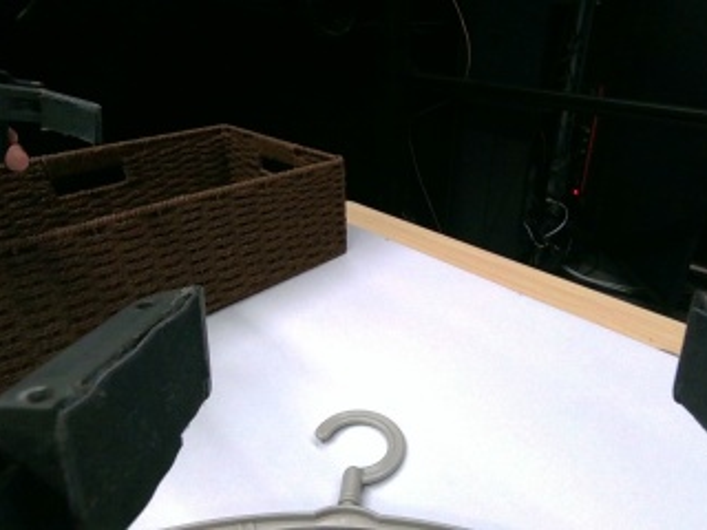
What distance separates point x=438, y=460 from the basket at x=146, y=241? -> About 30.0 cm.
From where this photo was taken, how far away is point x=513, y=47? -> About 133.8 cm.
Is the basket at x=146, y=241 nearer than 30 cm to the camera or not? -> No.
